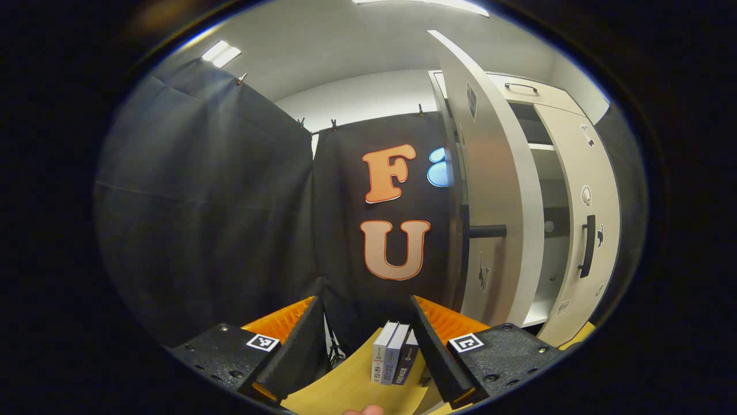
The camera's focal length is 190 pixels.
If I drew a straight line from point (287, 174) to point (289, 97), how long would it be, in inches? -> Approximately 84.3 inches.
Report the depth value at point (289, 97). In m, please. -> Somewhere near 1.966 metres.
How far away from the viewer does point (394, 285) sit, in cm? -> Point (394, 285) sits about 82.3 centimetres away.
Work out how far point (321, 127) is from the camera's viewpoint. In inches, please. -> That's 44.4 inches.
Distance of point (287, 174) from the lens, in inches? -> Looks like 30.7 inches.
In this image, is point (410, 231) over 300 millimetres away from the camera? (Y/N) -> Y
